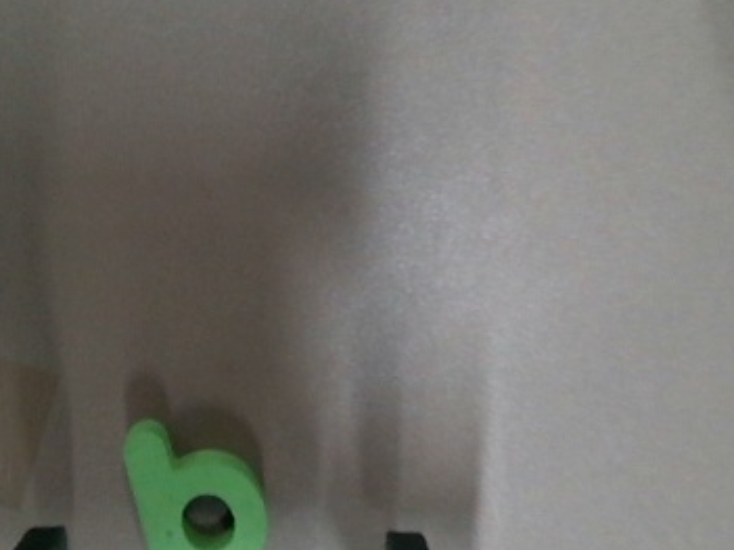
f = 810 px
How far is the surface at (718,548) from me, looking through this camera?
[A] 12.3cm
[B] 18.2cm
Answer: [B]
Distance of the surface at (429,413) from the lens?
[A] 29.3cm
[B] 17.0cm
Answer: [B]
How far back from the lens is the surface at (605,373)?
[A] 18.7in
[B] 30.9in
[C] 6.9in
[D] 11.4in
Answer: [C]
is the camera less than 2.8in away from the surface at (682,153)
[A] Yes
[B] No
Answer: [B]
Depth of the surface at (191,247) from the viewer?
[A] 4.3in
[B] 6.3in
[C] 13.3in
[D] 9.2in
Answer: [B]
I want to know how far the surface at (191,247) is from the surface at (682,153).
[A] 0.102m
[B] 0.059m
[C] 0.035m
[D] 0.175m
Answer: [A]
